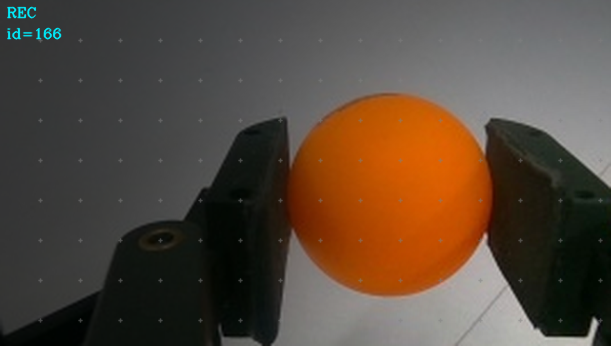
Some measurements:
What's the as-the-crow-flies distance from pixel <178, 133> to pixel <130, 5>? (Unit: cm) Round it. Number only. 9
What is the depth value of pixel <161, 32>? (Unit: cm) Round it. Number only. 25
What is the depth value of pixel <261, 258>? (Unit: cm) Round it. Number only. 8
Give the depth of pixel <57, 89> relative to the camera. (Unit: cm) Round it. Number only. 23
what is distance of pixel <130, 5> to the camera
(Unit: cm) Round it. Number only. 27
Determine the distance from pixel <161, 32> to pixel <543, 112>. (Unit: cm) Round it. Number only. 19
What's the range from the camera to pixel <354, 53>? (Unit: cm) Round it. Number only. 25
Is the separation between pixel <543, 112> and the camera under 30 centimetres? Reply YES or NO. YES
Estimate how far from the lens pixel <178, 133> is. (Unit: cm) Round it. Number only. 22
